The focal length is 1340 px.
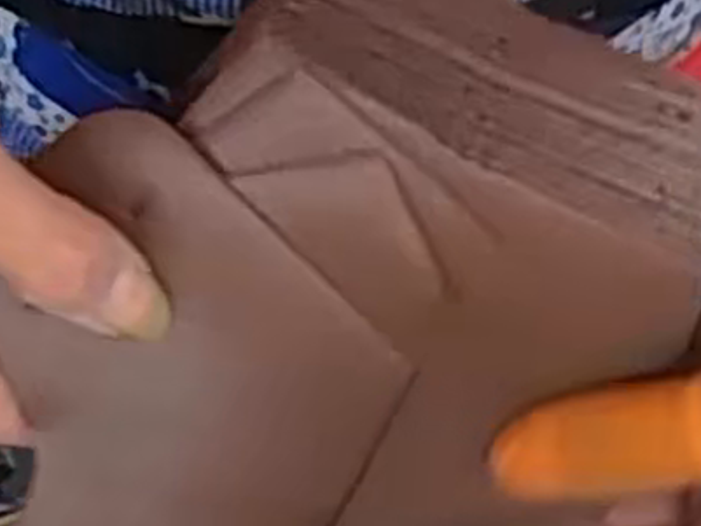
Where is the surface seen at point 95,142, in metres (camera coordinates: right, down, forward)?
(-0.054, -0.026, 0.284)

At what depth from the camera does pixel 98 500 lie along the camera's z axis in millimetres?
294

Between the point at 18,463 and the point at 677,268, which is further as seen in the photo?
the point at 18,463

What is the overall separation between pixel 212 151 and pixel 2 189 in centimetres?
4.6

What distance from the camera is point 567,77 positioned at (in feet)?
0.955

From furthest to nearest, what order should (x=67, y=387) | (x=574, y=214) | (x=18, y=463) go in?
(x=18, y=463), (x=67, y=387), (x=574, y=214)

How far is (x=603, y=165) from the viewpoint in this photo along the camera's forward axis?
0.904 ft

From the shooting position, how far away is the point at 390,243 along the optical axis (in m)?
0.272

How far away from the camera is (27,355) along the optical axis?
0.963 feet

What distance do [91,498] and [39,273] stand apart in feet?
0.202

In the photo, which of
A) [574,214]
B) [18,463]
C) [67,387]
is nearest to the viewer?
[574,214]

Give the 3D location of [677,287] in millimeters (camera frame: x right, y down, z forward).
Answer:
(62, 5, 265)

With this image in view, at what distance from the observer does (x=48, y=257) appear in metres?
0.259

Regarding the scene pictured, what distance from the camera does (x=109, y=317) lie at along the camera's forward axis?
0.910 ft

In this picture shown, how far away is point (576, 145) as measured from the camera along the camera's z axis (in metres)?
0.278

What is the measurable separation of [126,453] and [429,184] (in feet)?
0.300

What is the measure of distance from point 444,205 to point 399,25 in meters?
0.048

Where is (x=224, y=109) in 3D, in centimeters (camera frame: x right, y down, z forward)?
(-2.6, -3.2, 28.0)

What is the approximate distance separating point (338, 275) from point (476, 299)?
1.13 inches

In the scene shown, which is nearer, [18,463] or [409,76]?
[409,76]

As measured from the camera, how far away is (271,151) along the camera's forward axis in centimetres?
27.6
